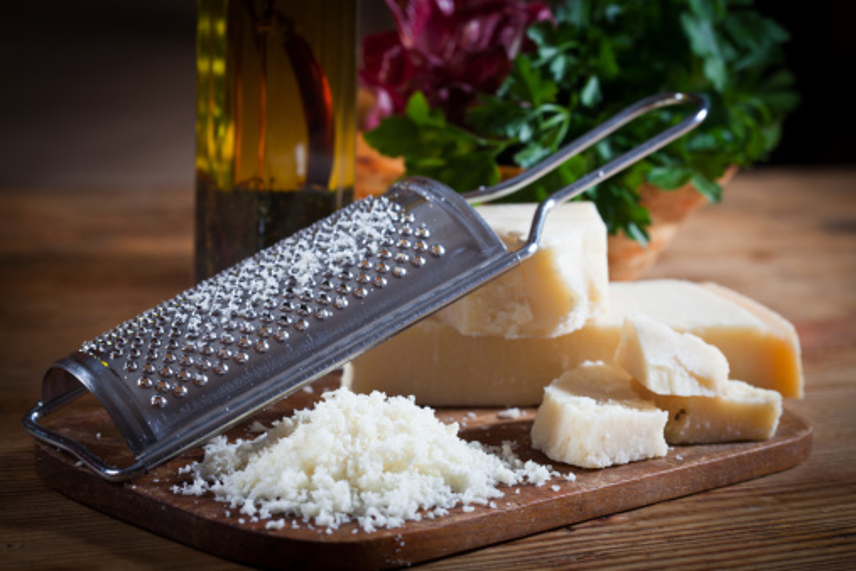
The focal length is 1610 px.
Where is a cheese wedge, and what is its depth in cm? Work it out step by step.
Pixel: (546, 358)
Opposite edges: (346, 372), (792, 328)
Apparent span = sqrt((792 - 346)**2 + (372 - 328)**2) = 448 px
Real span ~ 14.9 cm
Distance = focal length * real span / apparent span = 1610 * 14.9 / 448 = 53.5 cm
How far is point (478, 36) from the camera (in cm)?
64.6
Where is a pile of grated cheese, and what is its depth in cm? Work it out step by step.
Pixel: (357, 465)
Opposite edges: (188, 468), (552, 472)
Apparent span = sqrt((552 - 188)**2 + (472 - 468)**2) = 364 px
Real span ~ 10.3 cm
Distance = focal length * real span / apparent span = 1610 * 10.3 / 364 = 45.6 cm
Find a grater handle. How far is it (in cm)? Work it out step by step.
Pixel: (603, 169)
Opposite edges: (468, 201), (703, 97)
Apparent span = sqrt((703 - 468)**2 + (201 - 97)**2) = 257 px
Real span ~ 8.8 cm
Distance = focal length * real span / apparent span = 1610 * 8.8 / 257 = 55.1 cm
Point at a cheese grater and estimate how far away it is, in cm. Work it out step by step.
Pixel: (303, 306)
Opposite edges: (39, 438), (703, 103)
Apparent span = sqrt((703 - 39)**2 + (438 - 103)**2) = 744 px
Real span ~ 22.5 cm
Distance = focal length * real span / apparent span = 1610 * 22.5 / 744 = 48.7 cm
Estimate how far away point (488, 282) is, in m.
0.504
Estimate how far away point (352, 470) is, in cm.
44.9
